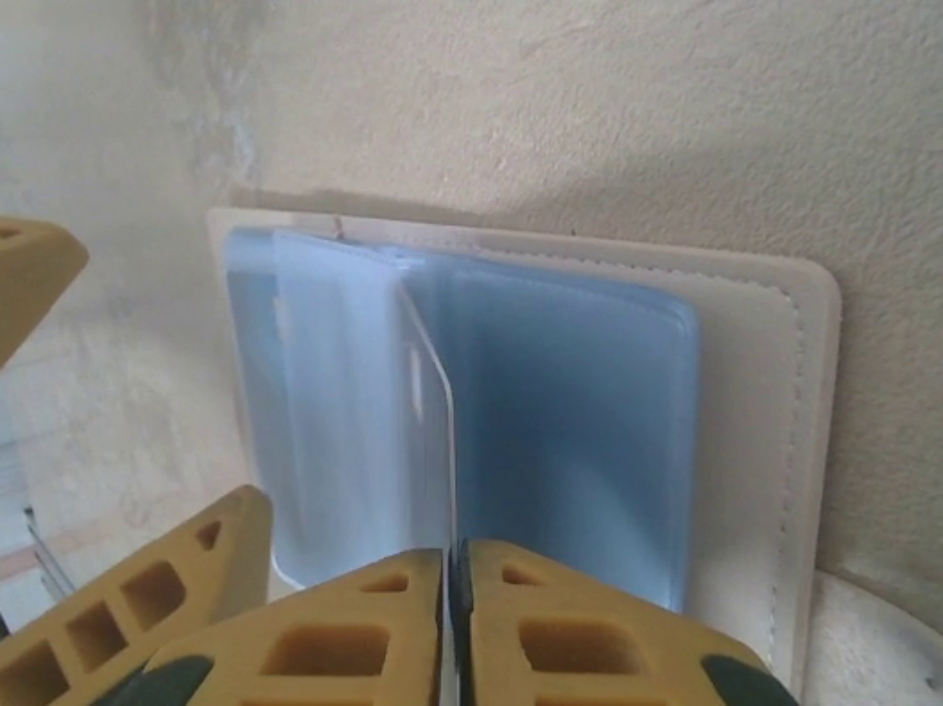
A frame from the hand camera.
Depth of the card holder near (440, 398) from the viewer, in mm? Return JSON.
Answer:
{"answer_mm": 137}
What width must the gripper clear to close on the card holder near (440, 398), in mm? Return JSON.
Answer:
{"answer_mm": 57}
